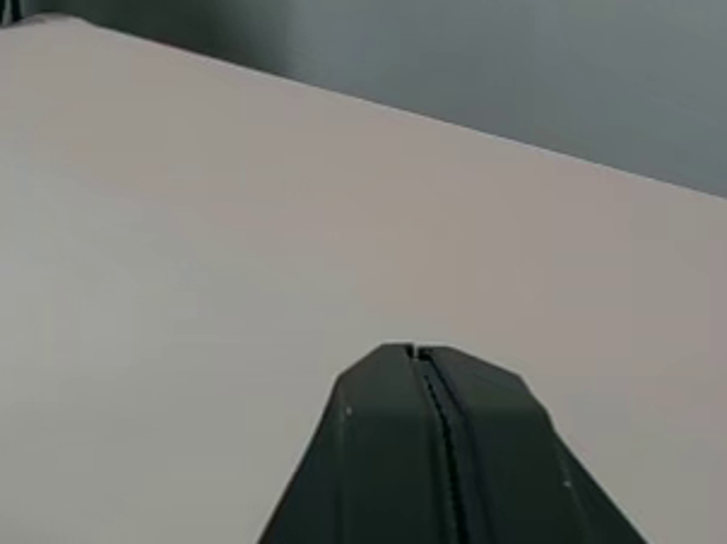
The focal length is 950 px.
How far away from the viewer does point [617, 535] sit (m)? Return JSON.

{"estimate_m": 0.068}

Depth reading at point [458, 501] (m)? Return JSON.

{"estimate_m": 0.069}

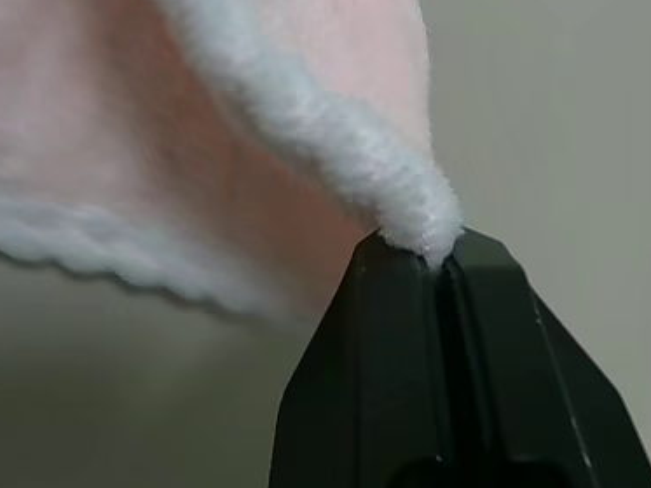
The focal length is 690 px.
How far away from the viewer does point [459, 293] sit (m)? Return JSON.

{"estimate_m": 0.073}

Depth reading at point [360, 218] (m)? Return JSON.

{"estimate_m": 0.081}

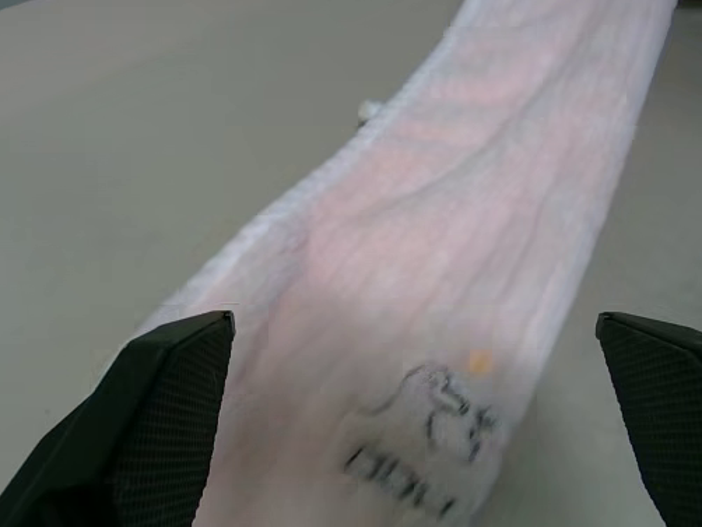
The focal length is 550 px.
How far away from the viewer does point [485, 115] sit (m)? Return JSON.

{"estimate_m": 0.266}

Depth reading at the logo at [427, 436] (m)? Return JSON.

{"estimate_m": 0.160}

